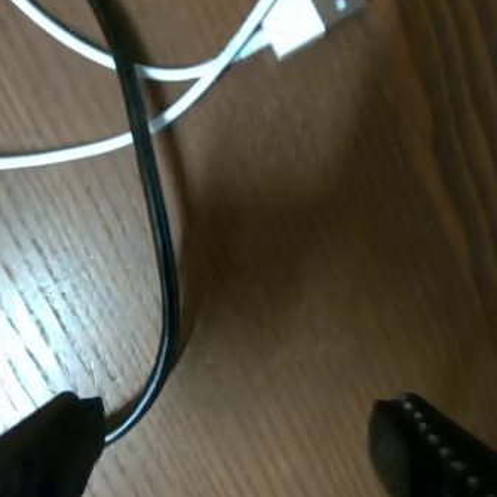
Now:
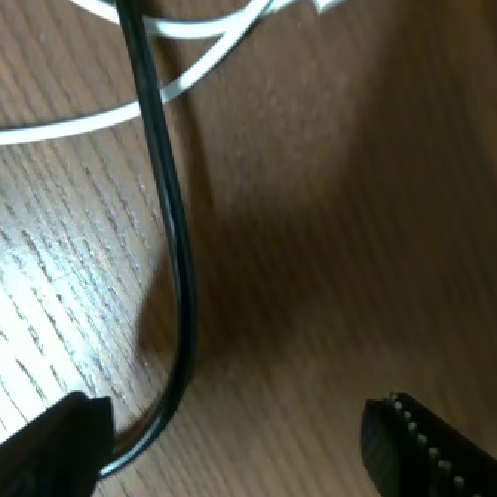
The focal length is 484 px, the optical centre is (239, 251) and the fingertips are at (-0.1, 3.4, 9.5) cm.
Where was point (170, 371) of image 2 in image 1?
[157, 359]
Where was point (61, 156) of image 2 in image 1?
[66, 177]
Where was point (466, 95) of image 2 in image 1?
[400, 125]
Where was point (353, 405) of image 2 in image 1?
[315, 388]
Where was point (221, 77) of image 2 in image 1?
[199, 112]
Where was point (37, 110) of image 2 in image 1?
[47, 139]
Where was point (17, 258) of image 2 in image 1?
[27, 262]
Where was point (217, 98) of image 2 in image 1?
[195, 129]
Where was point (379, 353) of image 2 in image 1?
[334, 342]
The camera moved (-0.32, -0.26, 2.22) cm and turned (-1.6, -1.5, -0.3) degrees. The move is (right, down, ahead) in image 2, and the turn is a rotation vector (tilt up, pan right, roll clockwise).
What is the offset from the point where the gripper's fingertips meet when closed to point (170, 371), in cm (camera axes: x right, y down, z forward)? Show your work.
In image 1: (157, 359)
Lens distortion: small
Without the rotation = (157, 359) rotated by (1.6, 1.5, 0.3) degrees = (170, 344)
Disparity in y = 344 - 371 = -27 px
Pixels from centre = 344 - 251 = 93 px
Depth = (focal length * move down - pixels from centre * move ahead) / disparity = (484 * (-0.26) - 93 * 2.22) / (-27) = (-125.84 - 206.46) / (-27) = -332.3 / (-27) = 12.3 cm
Right of the camera = (x - centre x) * depth / focal length = (170 - 239) * 12.3 / 484 = -1.8 cm
Down from the camera = (y - centre y) * depth / focal length = (371 - 251) * 12.3 / 484 = 3.0 cm
From the fingertips = (right, down, depth) - fingertips = (-1.8, 3.0, 12.3) - (-0.1, 3.4, 9.5) = (-1.7, -0.4, 2.8) cm
If I closed now, would that point be between the fingertips? no
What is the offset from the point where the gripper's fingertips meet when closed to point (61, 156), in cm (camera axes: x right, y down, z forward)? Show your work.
In image 1: (66, 177)
Lens distortion: small
Without the rotation = (66, 177) rotated by (1.6, 1.5, 0.3) degrees = (80, 163)
Disparity in x = 80 - 61 = 19 px
Pixels from centre = 80 - 239 = -159 px
Depth = (focal length * move right - pixels from centre * move ahead) / disparity = (484 * (-0.32) - (-159) * 2.22) / 19 = (-154.88 - (-352.98)) / 19 = 198.1 / 19 = 10.4 cm
Right of the camera = (x - centre x) * depth / focal length = (61 - 239) * 10.4 / 484 = -3.8 cm
Down from the camera = (y - centre y) * depth / focal length = (156 - 251) * 10.4 / 484 = -2.0 cm
From the fingertips = (right, down, depth) - fingertips = (-3.8, -2.0, 10.4) - (-0.1, 3.4, 9.5) = (-3.7, -5.4, 0.9) cm
If I closed now, would that point be between the fingertips? no
